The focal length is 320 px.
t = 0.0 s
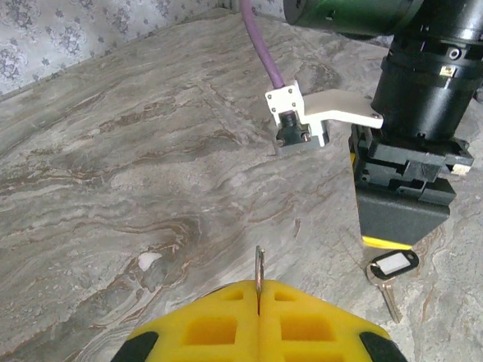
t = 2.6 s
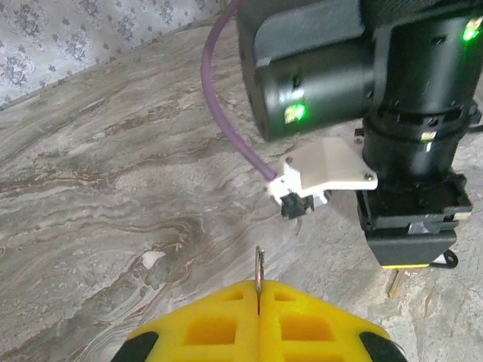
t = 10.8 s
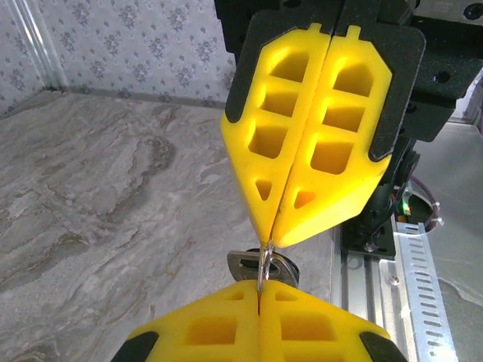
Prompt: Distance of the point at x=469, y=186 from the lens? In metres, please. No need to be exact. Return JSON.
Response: {"answer_m": 0.51}

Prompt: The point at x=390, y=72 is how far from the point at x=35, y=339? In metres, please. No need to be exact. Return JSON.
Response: {"answer_m": 0.42}

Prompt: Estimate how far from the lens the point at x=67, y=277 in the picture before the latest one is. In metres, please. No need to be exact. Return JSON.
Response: {"answer_m": 0.30}

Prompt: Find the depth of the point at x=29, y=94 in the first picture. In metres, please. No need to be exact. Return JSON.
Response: {"answer_m": 0.53}

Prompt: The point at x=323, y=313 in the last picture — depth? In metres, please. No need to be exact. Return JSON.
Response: {"answer_m": 0.07}

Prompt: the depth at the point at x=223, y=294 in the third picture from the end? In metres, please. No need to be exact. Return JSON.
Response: {"answer_m": 0.08}

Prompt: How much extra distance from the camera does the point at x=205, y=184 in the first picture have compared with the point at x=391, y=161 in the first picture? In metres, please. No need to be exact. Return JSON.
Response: {"answer_m": 0.19}

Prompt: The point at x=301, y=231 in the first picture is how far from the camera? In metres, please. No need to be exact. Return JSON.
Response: {"answer_m": 0.32}

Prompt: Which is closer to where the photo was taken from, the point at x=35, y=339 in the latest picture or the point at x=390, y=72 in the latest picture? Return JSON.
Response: {"answer": "point at x=390, y=72 in the latest picture"}

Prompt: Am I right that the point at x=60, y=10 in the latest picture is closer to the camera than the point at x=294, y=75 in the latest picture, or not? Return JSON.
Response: {"answer": false}

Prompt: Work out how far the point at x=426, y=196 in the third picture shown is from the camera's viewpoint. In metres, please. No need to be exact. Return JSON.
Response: {"answer_m": 0.50}

